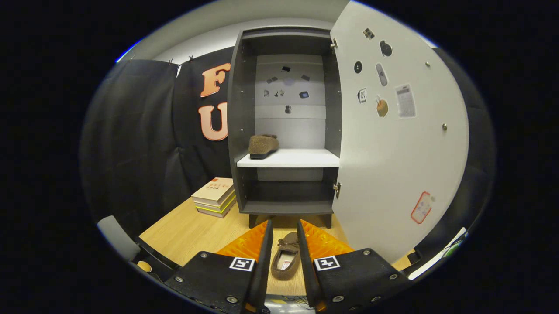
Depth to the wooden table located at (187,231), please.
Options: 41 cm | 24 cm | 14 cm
41 cm
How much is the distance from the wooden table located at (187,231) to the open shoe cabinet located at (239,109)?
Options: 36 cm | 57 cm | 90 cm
57 cm
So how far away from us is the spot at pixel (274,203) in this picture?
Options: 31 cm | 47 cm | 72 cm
47 cm
